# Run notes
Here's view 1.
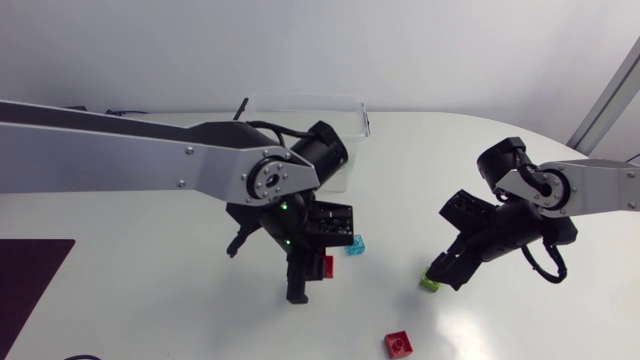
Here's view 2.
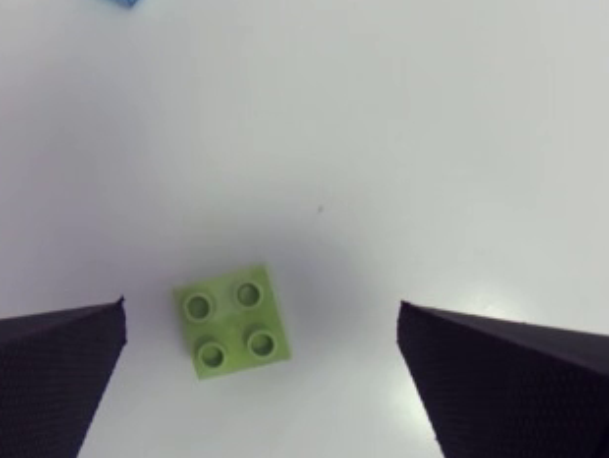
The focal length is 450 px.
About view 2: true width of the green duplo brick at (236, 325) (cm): 3.2
